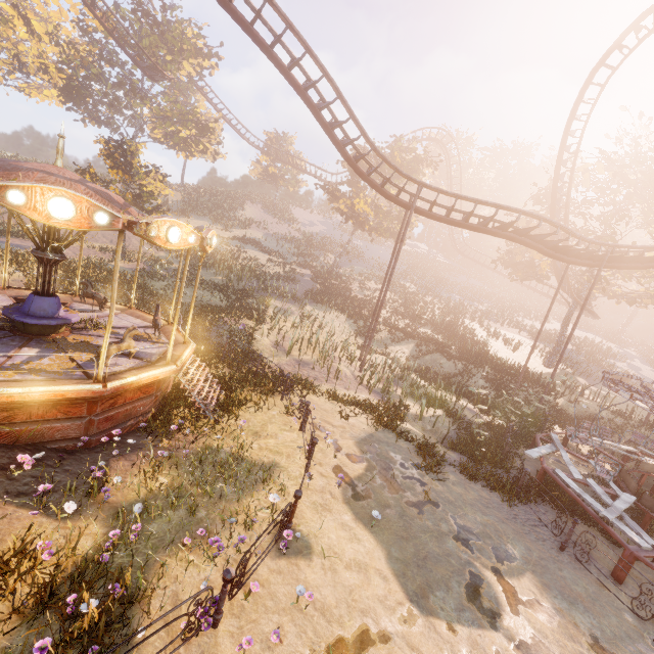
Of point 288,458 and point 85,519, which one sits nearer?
point 85,519

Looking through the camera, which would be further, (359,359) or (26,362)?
(359,359)

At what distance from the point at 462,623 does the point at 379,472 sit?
3.88 m

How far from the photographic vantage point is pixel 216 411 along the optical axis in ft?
32.7

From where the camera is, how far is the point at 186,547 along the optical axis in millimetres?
5637

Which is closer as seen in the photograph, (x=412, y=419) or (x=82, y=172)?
(x=412, y=419)

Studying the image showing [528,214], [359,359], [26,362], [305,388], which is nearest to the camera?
[26,362]

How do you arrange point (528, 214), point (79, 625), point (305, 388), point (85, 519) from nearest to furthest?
point (79, 625) → point (85, 519) → point (305, 388) → point (528, 214)

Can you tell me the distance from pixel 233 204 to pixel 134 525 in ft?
172

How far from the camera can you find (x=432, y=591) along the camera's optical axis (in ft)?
20.2

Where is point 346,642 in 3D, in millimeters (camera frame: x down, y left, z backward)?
(4722, -298, -4898)

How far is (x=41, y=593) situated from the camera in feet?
14.1

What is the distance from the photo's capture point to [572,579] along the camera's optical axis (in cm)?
745

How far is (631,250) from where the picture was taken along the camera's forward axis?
1856 centimetres

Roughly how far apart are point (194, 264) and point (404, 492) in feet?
76.4

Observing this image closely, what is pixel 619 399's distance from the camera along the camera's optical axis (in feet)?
90.2

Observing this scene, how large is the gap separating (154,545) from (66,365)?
4.74 m

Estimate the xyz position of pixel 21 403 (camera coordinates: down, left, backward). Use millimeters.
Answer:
(1491, 5972, -6402)

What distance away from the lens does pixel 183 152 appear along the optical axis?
41844mm

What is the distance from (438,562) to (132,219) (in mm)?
9339

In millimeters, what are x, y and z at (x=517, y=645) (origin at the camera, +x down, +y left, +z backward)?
(5445, -3260, -5594)

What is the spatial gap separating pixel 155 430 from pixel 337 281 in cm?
2787

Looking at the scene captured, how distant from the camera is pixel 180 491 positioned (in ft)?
22.8
